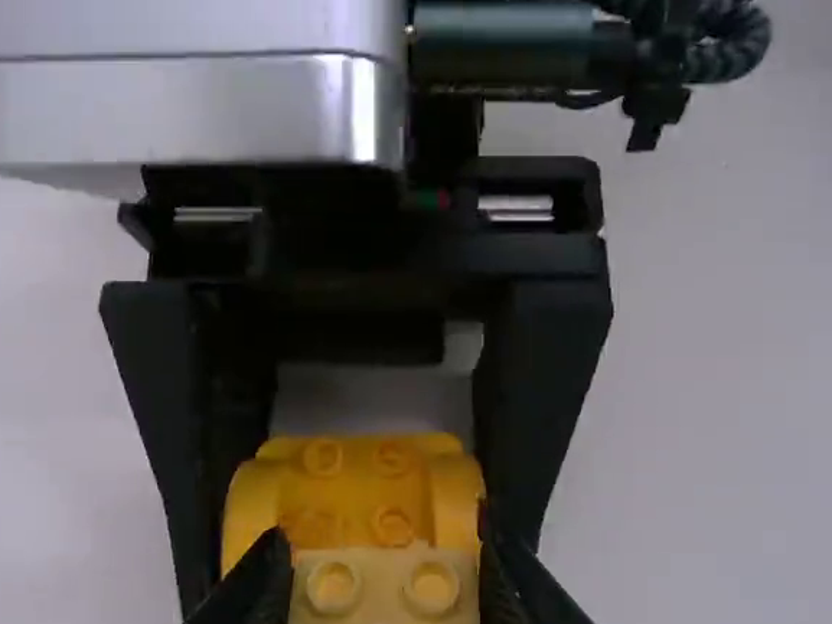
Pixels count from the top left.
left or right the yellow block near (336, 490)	left
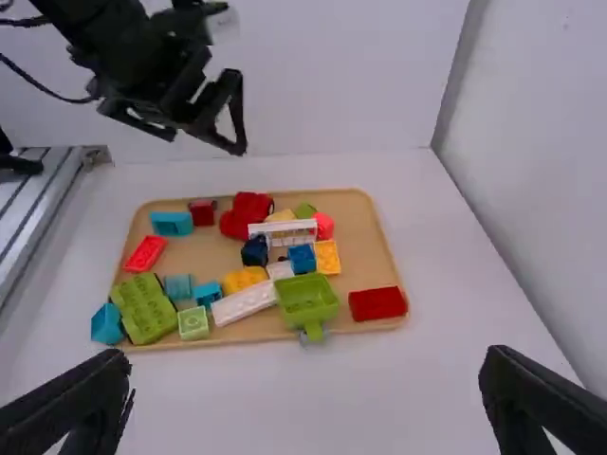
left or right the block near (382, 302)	right
